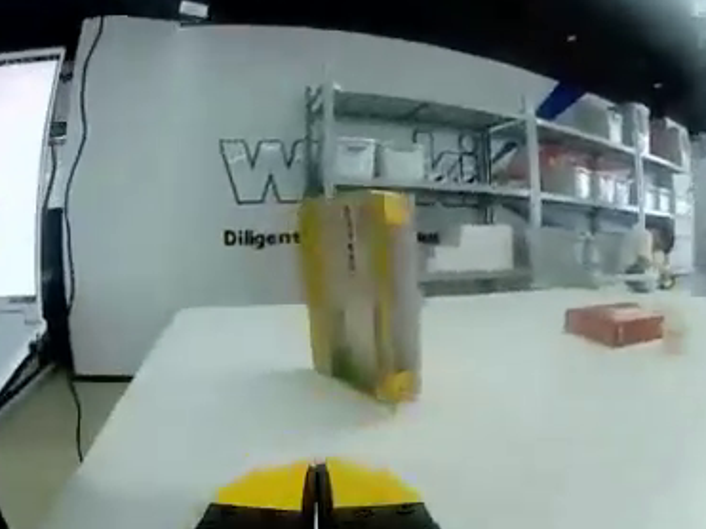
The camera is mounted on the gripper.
3D distance between the red box near (613, 324) and the white table near (550, 467): 1.6 feet
range offset the surface at (611, 145) behind the coffee pouch near (360, 288): 8.5 feet
the red box near (613, 324) z distance from camera: 2.1 feet
dist the surface at (330, 105) to the coffee pouch near (360, 288): 6.4 feet
the white table near (550, 467) range from camera: 1.0 feet
